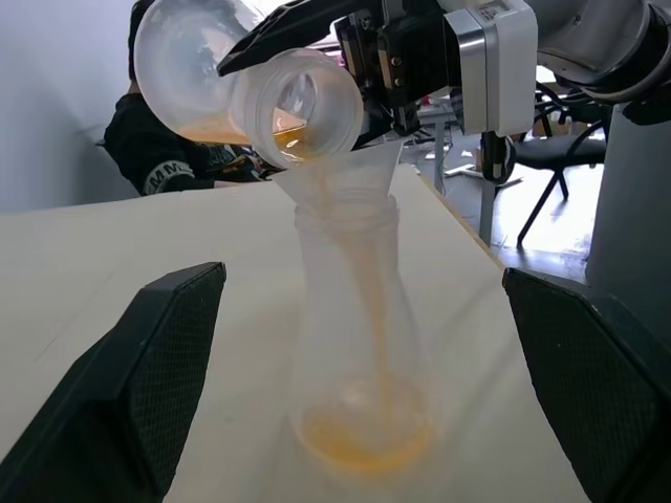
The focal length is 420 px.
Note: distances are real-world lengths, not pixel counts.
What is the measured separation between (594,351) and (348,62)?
0.519 feet

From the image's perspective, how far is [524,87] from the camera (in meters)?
0.139

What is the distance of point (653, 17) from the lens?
24.3cm

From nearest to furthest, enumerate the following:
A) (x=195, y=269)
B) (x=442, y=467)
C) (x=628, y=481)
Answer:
(x=628, y=481)
(x=195, y=269)
(x=442, y=467)

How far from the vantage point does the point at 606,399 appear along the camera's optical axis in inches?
2.57

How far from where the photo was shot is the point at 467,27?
0.447 feet

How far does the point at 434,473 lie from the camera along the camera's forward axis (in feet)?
0.695

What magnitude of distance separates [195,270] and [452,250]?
37.4cm

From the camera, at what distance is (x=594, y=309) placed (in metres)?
0.069

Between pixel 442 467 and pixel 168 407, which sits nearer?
pixel 168 407

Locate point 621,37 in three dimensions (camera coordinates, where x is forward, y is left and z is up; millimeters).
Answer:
(247, -175, 132)

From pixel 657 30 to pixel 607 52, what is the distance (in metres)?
0.027

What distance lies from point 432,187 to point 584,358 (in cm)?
57.4

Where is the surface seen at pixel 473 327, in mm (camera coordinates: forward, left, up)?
(312, -105, -55)

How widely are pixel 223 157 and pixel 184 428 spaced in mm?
1009

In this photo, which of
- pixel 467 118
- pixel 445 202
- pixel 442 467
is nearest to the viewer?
pixel 467 118

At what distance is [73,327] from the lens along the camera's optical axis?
37.5 centimetres

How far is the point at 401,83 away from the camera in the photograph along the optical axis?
0.561 feet

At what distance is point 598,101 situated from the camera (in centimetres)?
28.6

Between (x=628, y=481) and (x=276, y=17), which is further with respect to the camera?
(x=276, y=17)

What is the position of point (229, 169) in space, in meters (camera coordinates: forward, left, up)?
(1.010, 0.255, 0.209)

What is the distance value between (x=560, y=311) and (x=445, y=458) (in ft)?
0.567

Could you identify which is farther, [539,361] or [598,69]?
[598,69]
